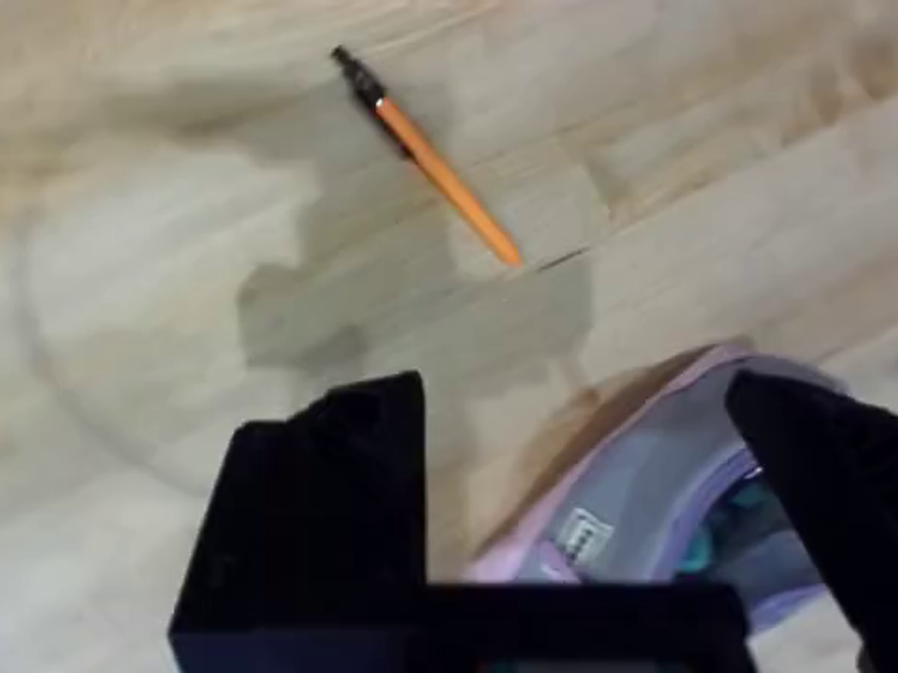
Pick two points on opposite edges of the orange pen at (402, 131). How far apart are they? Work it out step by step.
True size ≈ 14.5 cm
Edges: (334, 50), (514, 265)
Size in pixels = √((514 - 334)² + (265 - 50)²) = 280 px
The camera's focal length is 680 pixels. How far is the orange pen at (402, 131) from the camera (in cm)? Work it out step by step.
Depth = focal length × true size / size in pixels = 680 × 14.5 / 280 = 35.2 cm
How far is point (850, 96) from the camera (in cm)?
40.9
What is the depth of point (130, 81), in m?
0.328
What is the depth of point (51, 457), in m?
0.345
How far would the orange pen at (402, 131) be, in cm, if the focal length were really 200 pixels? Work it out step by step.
Depth = focal length × true size / size in pixels = 200 × 14.5 / 280 = 10.4 cm
